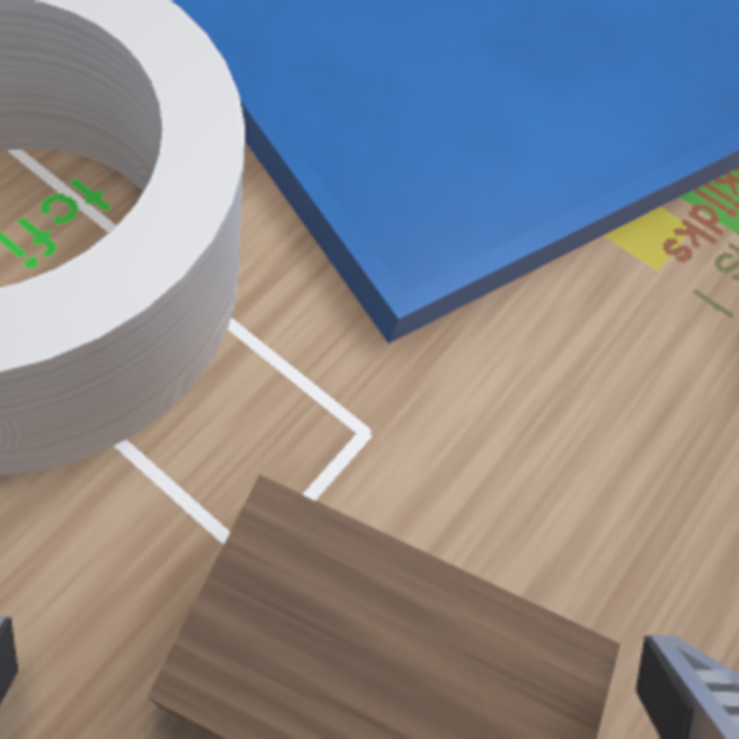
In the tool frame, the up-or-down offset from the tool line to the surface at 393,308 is 4 cm up.
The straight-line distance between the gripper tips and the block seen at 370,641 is 1 cm.
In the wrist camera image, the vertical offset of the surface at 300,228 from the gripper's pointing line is 5 cm up.
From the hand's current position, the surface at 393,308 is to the right.
